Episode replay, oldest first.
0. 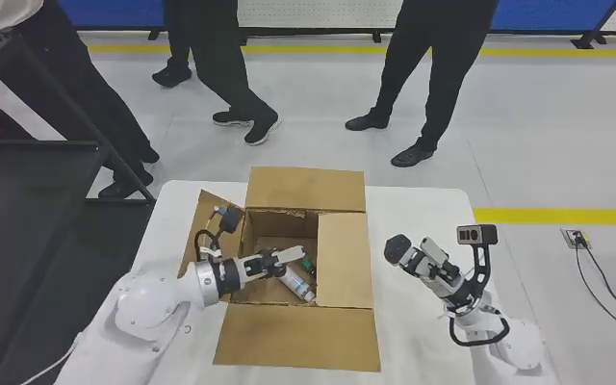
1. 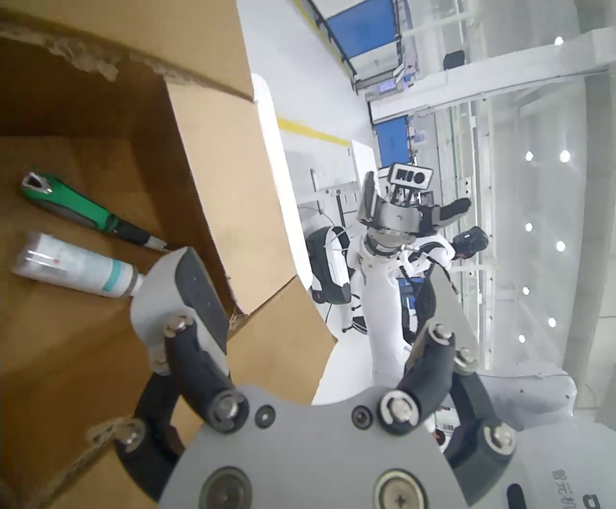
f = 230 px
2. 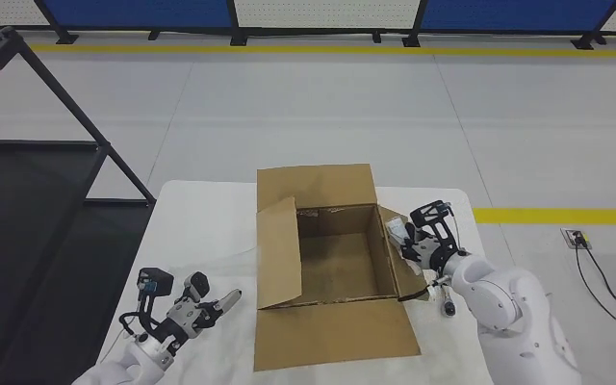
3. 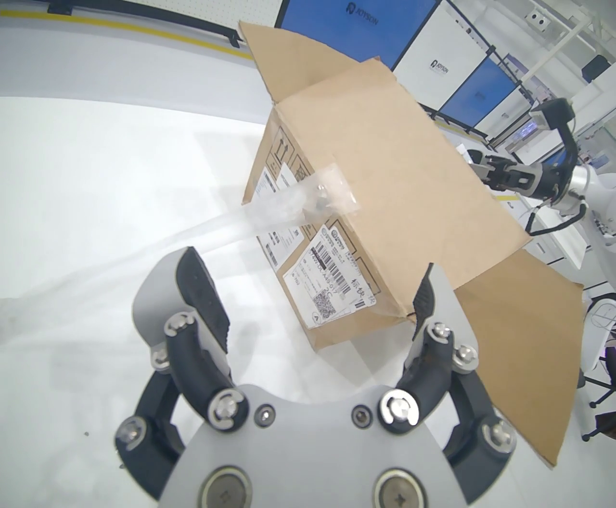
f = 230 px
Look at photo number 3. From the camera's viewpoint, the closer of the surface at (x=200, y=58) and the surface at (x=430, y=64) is the surface at (x=200, y=58).
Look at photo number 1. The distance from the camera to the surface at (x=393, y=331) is 0.46 metres.
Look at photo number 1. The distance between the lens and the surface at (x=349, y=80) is 4.23 metres.
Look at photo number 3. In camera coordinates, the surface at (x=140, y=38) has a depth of 1.34 metres.
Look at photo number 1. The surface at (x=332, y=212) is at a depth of 2.86 metres.
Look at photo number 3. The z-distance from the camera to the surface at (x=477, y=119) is 3.77 metres.
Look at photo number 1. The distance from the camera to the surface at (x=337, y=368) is 2.60 metres.
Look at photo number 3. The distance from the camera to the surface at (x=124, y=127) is 0.32 metres.
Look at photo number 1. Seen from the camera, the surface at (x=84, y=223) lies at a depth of 0.22 metres.
